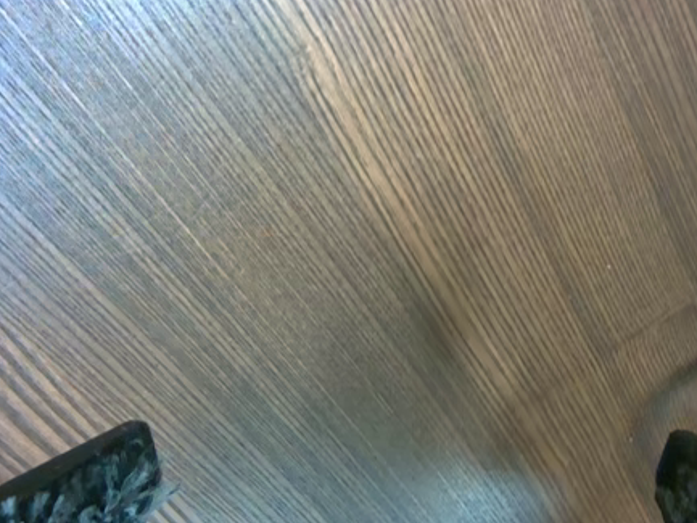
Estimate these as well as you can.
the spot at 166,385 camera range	193 millimetres
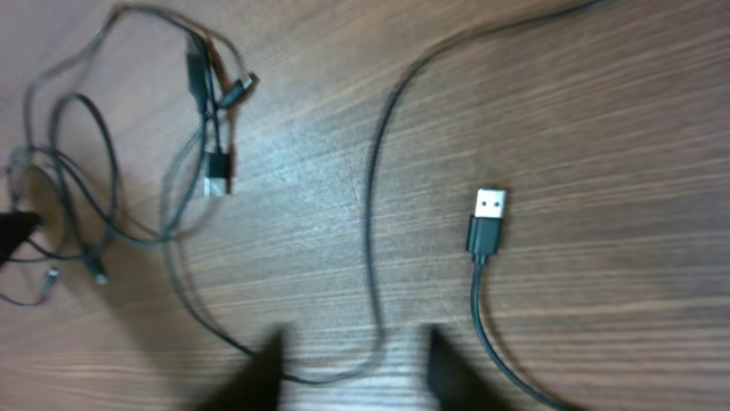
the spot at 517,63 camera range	154 millimetres
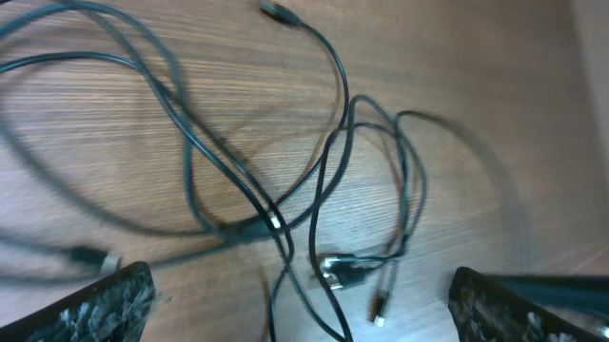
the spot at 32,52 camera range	163 millimetres
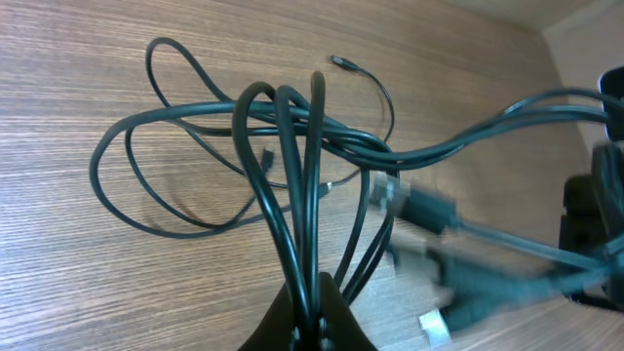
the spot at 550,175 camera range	547 millimetres
